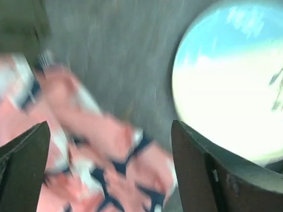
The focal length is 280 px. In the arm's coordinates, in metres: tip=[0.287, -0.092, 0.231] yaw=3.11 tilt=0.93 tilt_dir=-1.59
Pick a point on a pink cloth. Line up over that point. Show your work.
Pink cloth: at (94, 171)
Going straight down, the gripper lands at: (113, 115)
Error right in the picture ~ -0.022 m
Error up in the picture ~ -0.066 m
Picture right, in the arm's axes = (cos(yaw), sin(yaw)) = (cos(3.11), sin(3.11)) = (-1.000, 0.032)
Picture up, in the arm's axes = (-sin(yaw), cos(yaw)) = (-0.032, -1.000)
Move = error right * picture right + error up * picture up = -0.022 * (-1.000, 0.032) + (-0.066) * (-0.032, -1.000) = (0.024, 0.065) m
Goal = tip + move = (0.287, -0.092) + (0.024, 0.065) = (0.311, -0.027) m
Length of the move = sqrt(0.024**2 + 0.065**2) = 0.069 m
Lined up already (within 0.02 m)? 0.069 >= 0.02, so no
